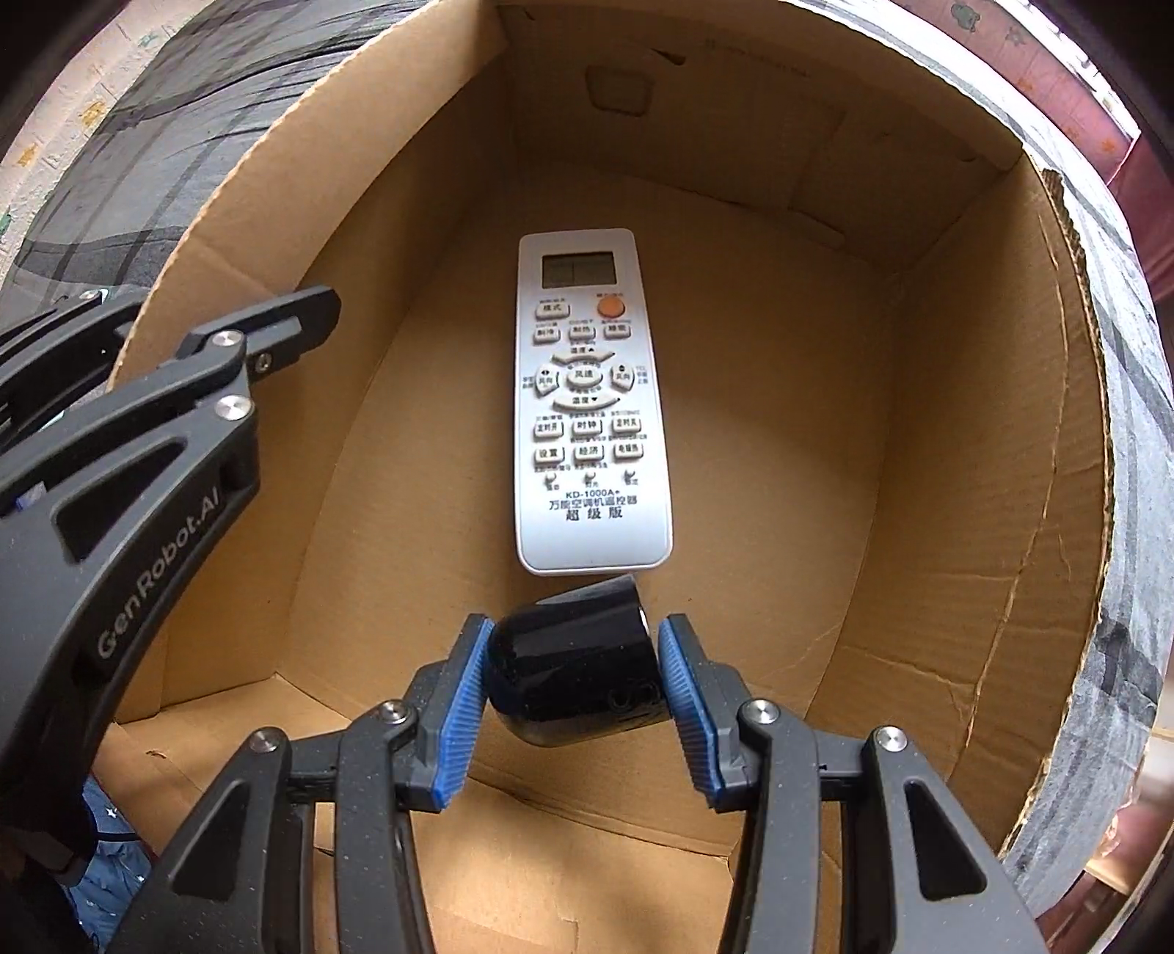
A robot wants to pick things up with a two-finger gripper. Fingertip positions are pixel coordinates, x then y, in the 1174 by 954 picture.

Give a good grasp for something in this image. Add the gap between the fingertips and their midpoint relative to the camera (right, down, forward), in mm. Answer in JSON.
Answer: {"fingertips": [[490, 389], [680, 377]], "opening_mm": 68, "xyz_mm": [2, -45, 156]}

